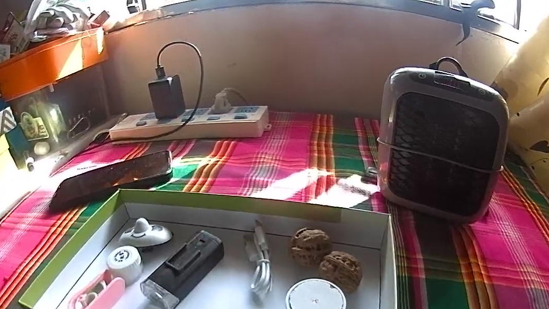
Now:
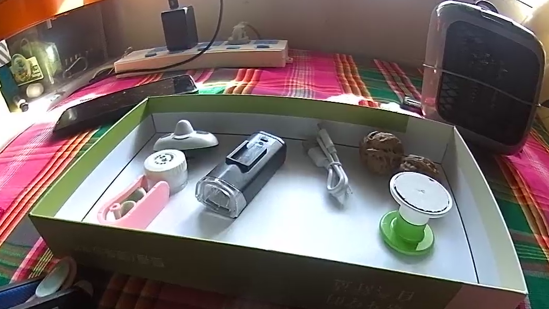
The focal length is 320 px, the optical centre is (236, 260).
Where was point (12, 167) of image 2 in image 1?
[15, 235]
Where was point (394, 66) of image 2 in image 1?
[374, 125]
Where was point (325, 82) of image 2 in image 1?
[294, 154]
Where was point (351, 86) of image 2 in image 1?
[318, 157]
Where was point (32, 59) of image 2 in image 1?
[39, 119]
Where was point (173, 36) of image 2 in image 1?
[160, 106]
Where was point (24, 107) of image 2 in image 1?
[30, 167]
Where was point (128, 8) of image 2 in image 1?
[127, 67]
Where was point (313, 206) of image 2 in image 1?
[236, 303]
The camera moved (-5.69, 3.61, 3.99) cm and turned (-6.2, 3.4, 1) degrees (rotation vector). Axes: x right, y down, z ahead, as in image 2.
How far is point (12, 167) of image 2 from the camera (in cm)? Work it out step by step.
In image 1: (15, 235)
Lens distortion: too large to triangulate
Depth ≈ 26.0 cm
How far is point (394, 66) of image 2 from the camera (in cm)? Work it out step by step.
In image 1: (374, 125)
Lens distortion: too large to triangulate
Depth ≈ 38.1 cm
